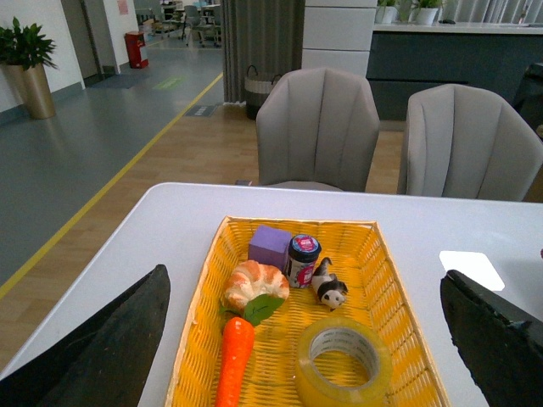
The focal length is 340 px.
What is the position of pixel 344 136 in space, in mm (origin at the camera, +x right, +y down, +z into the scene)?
(265, -255, 1208)

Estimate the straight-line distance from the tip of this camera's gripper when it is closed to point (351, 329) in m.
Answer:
0.354

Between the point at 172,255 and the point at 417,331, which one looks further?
the point at 172,255

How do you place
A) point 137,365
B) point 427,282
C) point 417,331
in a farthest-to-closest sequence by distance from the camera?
1. point 427,282
2. point 417,331
3. point 137,365

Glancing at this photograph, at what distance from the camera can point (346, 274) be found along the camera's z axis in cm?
57.3

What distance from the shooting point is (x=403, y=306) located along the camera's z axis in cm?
44.9

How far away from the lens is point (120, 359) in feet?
0.243

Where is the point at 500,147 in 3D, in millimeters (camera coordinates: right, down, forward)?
(753, -198, 1101)

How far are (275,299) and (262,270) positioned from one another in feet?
0.193

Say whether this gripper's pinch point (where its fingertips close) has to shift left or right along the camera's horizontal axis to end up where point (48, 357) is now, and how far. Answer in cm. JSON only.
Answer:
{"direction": "left", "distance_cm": 5.1}

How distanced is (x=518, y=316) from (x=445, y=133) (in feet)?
3.891

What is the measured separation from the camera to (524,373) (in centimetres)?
7.1

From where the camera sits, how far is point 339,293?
49.2cm

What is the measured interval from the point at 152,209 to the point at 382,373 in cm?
59.7

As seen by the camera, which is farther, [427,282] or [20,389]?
[427,282]

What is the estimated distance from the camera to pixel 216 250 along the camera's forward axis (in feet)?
1.761

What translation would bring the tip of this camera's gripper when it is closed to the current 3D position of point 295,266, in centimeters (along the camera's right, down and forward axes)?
(2.9, 6.7, 40.9)

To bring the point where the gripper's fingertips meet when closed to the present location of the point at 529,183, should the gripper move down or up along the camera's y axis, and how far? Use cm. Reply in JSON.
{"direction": "up", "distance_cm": 9.9}

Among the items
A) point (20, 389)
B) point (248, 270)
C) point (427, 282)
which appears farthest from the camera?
point (427, 282)

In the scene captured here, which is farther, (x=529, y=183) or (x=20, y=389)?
(x=529, y=183)

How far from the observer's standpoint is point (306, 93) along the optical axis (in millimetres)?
1177

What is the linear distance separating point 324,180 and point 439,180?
1.353ft

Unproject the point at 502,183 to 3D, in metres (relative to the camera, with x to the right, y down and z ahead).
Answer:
(0.777, -0.082, 1.122)

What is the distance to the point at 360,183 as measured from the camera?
1260 millimetres

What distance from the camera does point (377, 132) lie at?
114.2cm

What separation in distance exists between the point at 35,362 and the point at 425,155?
1.189 m
